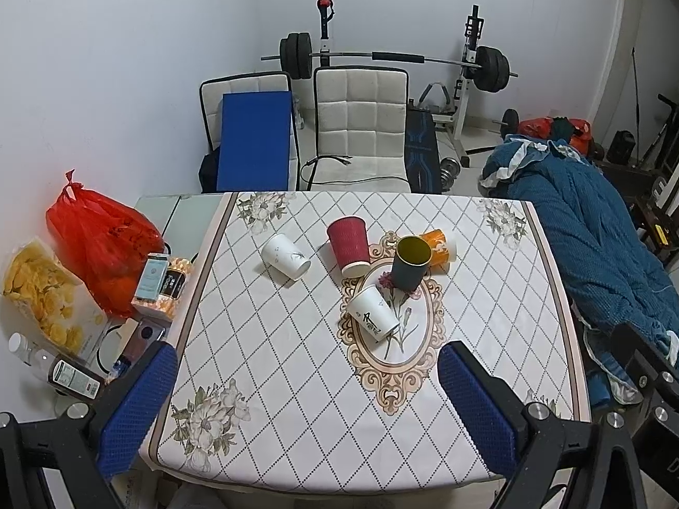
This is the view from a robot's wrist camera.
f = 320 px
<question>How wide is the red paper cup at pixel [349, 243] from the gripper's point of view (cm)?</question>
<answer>7.3cm.</answer>
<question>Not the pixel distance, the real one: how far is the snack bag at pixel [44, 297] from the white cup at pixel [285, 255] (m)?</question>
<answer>0.497m.</answer>
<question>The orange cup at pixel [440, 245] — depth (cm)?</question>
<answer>61.0cm.</answer>
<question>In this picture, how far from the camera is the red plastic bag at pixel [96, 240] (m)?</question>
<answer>0.562m.</answer>
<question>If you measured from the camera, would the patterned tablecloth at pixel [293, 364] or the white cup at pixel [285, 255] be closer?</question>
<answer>The patterned tablecloth.</answer>
